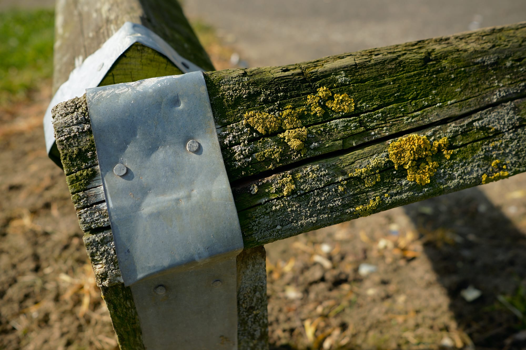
breadth of the yellow lichen at column 416, row 153 = 30 mm
the sheet metal plate at column 163, row 176 width (real) = 52 mm
nearest pick (the sheet metal plate at column 163, row 176, the yellow lichen at column 416, row 153) = The sheet metal plate
physical length of the sheet metal plate at column 163, row 176 = 82 mm
